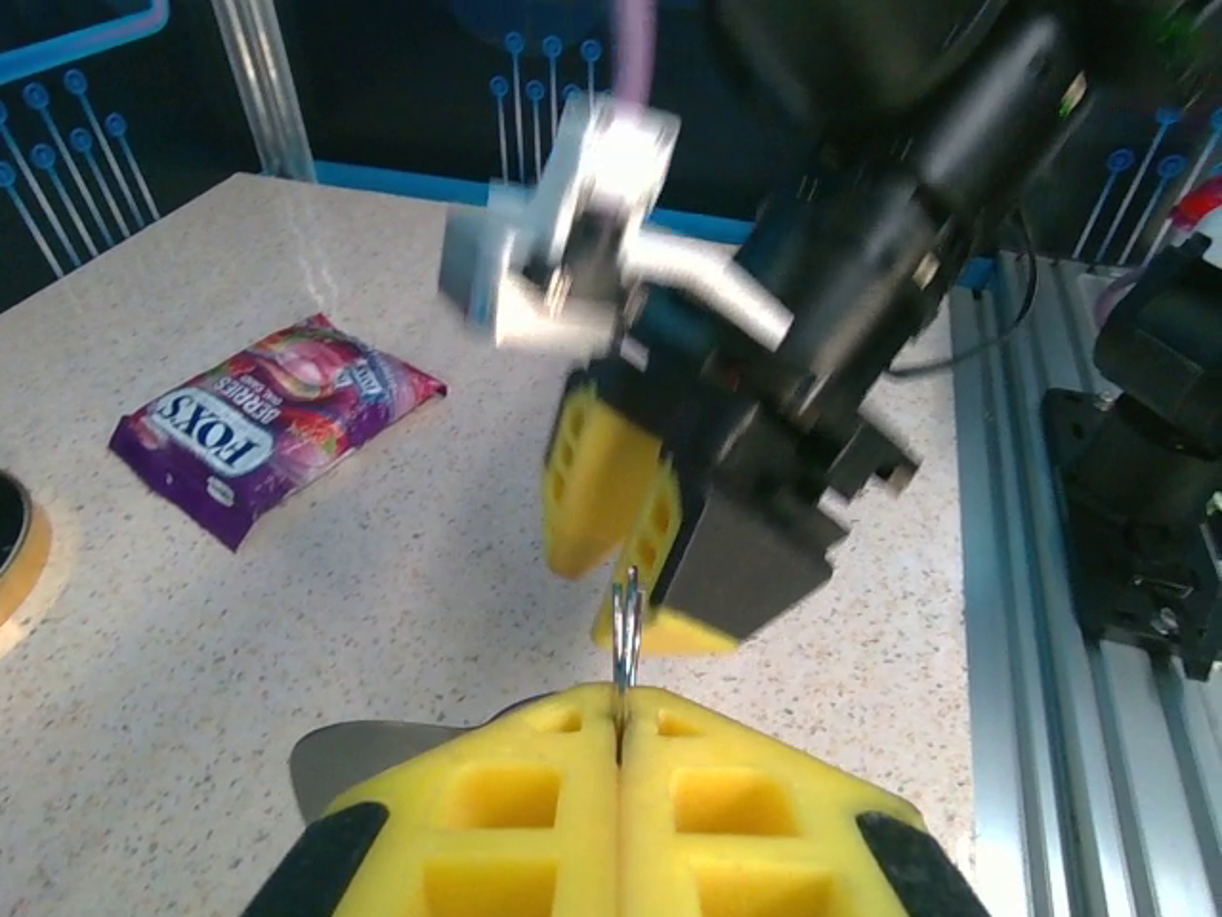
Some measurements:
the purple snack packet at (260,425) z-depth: 43cm.
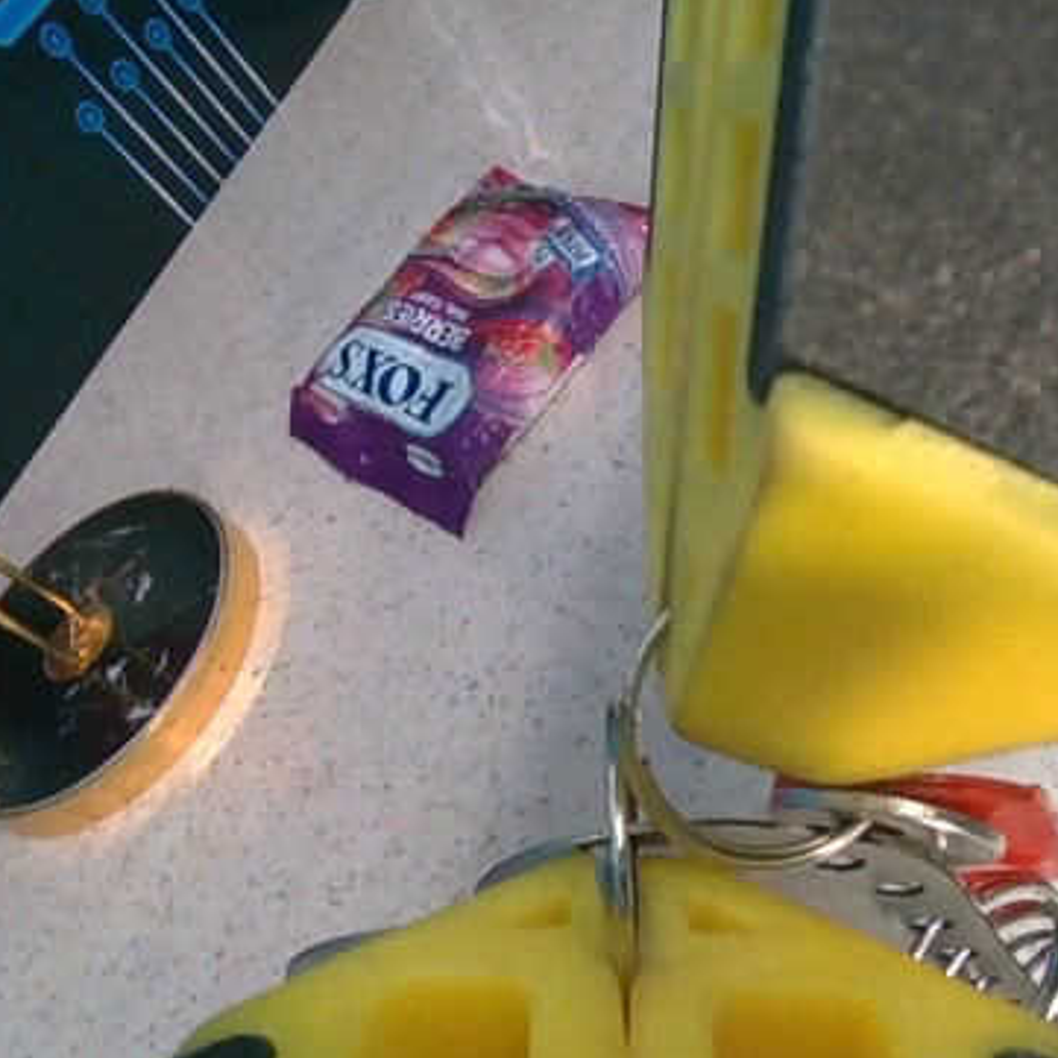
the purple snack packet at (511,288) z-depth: 47cm.
